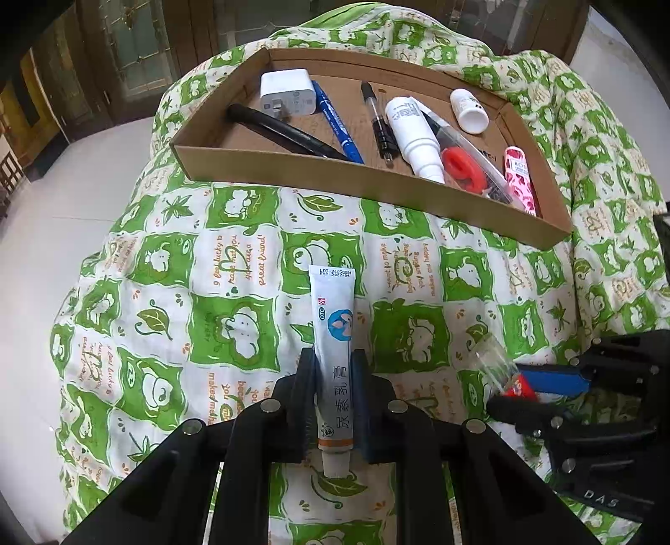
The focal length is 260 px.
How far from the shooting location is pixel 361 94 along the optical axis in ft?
0.690

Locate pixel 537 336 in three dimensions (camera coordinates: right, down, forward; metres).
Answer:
(0.144, 0.034, 0.135)

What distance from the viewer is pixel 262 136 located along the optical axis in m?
0.173

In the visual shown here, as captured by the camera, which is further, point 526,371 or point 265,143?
point 265,143

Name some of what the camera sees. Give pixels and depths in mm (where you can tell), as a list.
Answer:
- white charger [287,92]: 162 mm
- shallow cardboard tray [377,180]: 133 mm
- white ointment tube [335,331]: 110 mm
- white spray bottle [413,134]: 149 mm
- blue marker [337,122]: 174 mm
- clear bag [463,166]

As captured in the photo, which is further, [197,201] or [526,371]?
[197,201]

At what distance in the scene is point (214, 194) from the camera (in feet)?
0.485

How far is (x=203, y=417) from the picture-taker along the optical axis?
0.317ft

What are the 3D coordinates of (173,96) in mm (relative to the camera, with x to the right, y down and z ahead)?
(-205, -248, 217)

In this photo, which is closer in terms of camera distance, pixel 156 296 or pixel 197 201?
pixel 156 296

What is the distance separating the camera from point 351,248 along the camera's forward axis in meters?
0.141

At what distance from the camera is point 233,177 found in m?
0.146

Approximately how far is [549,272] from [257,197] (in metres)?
0.232

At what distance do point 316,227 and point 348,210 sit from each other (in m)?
0.023

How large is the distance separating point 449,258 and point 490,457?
122 mm

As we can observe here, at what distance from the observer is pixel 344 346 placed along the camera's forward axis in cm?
10.9

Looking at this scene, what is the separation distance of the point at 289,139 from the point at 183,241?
102mm

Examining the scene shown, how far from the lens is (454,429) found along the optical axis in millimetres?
68
